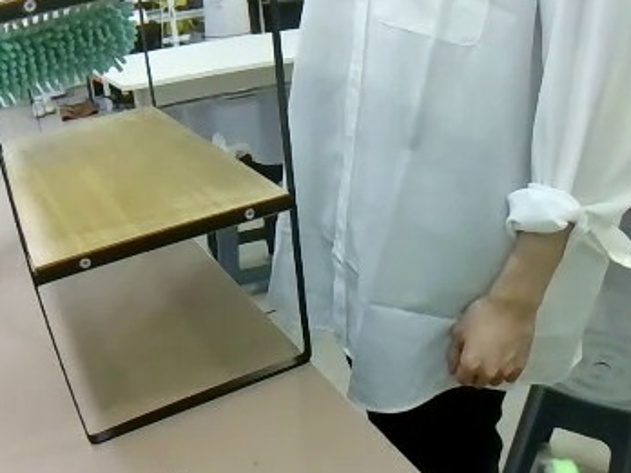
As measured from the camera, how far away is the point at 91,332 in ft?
2.11

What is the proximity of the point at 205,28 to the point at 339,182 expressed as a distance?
5150 mm

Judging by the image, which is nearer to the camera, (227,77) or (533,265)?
(533,265)

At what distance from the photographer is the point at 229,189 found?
525mm

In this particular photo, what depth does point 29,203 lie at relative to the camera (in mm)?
538

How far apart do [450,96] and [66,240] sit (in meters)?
0.37

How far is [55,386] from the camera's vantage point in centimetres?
56.3

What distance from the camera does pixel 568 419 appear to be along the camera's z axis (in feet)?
3.80

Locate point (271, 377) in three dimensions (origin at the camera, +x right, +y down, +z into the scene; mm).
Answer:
(-39, 123, 560)

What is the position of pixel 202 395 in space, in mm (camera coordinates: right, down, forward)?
(-96, 133, 533)

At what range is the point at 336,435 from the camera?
1.602 feet

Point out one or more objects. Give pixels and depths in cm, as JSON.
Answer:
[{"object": "person", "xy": [481, 120], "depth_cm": 60.8}]

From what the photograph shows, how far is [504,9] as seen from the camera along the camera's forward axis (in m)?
0.56

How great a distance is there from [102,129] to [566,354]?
1.994ft

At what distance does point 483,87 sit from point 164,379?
0.40 meters

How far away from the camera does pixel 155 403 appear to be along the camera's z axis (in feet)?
1.76

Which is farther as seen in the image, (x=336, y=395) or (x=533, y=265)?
(x=533, y=265)

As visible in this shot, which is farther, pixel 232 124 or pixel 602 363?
pixel 232 124
